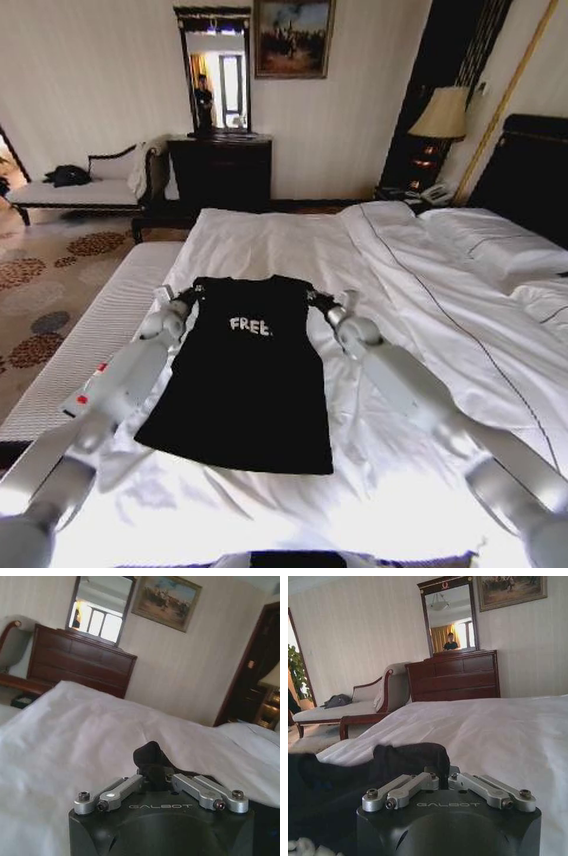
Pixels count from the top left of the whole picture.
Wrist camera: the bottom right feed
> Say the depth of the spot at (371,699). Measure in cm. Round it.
367
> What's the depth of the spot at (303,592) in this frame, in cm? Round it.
367
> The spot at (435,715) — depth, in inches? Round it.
43
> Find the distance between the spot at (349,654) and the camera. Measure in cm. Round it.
374
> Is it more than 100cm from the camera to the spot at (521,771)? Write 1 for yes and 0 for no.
0
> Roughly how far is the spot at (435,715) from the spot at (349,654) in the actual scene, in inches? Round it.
123
